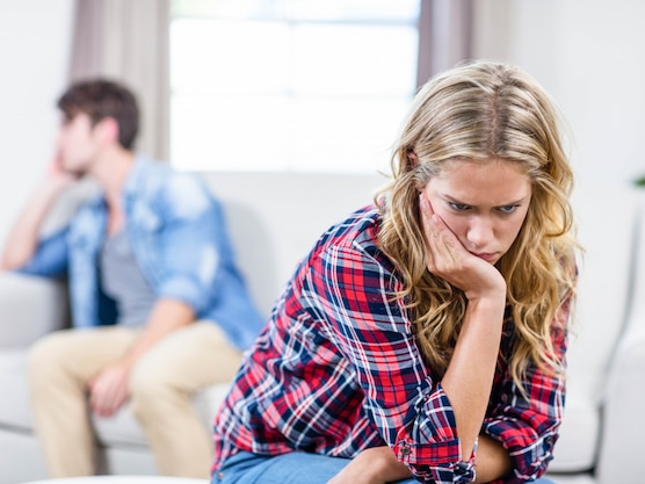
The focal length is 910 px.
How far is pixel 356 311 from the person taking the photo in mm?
1043

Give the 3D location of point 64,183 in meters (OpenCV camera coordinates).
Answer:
(-0.70, -0.16, 2.47)

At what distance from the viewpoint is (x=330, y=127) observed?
4324 mm

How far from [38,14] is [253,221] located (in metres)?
1.96

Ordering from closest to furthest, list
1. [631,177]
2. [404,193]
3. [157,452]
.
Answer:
[404,193] → [157,452] → [631,177]

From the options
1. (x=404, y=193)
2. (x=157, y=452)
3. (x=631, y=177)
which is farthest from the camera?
(x=631, y=177)

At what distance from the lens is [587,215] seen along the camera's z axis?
7.33 ft

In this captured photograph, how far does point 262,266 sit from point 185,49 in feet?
6.97

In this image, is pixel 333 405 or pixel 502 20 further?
pixel 502 20

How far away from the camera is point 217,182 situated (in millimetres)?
2432

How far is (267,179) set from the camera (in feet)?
7.98

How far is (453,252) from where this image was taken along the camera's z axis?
1040mm

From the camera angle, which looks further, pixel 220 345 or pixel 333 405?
pixel 220 345

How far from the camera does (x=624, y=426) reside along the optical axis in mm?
1798

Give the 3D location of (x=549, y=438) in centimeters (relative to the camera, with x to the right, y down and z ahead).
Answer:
(29, 25, 118)

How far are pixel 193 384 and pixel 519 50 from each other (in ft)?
8.19

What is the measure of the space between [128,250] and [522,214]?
143 centimetres

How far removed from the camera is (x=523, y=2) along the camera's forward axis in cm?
389

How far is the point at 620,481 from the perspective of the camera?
1790 millimetres

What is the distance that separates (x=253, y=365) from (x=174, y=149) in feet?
9.95

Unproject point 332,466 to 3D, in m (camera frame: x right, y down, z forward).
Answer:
(0.01, 0.28, 1.14)

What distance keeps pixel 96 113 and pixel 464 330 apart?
1.60 m

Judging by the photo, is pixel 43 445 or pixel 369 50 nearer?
pixel 43 445
